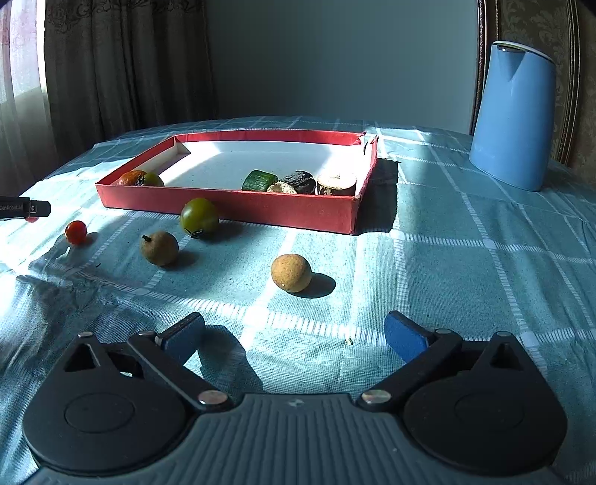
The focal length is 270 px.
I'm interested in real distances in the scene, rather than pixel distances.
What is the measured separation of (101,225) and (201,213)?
0.149 meters

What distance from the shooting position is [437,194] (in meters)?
0.283

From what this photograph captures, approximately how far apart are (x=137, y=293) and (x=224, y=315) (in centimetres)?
7.4

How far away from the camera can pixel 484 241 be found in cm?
21.4

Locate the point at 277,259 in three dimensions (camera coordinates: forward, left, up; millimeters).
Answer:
(178, 11, -7)

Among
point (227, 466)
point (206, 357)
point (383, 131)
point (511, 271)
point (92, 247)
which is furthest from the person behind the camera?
point (383, 131)

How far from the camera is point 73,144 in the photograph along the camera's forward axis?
770 millimetres

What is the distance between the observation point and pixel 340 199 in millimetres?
212

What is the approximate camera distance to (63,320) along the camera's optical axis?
14.5 centimetres

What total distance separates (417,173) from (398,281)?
21.4 centimetres

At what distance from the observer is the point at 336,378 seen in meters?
0.125

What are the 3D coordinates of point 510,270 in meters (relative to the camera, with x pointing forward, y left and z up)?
(0.182, -0.181, -0.019)

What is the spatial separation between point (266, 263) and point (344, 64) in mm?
1074

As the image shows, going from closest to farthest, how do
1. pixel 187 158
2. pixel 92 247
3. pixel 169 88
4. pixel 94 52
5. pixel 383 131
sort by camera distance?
pixel 92 247 < pixel 187 158 < pixel 383 131 < pixel 94 52 < pixel 169 88

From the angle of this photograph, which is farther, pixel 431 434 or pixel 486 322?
pixel 486 322

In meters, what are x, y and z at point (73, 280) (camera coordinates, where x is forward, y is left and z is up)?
(0.183, 0.189, -0.028)

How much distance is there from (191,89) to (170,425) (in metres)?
1.461

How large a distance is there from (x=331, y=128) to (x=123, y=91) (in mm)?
881

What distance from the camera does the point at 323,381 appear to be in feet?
0.407

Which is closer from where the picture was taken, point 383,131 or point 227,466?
point 227,466

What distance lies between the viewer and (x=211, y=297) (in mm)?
178

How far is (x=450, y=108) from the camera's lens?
33.04 inches

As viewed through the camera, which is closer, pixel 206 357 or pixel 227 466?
pixel 227 466
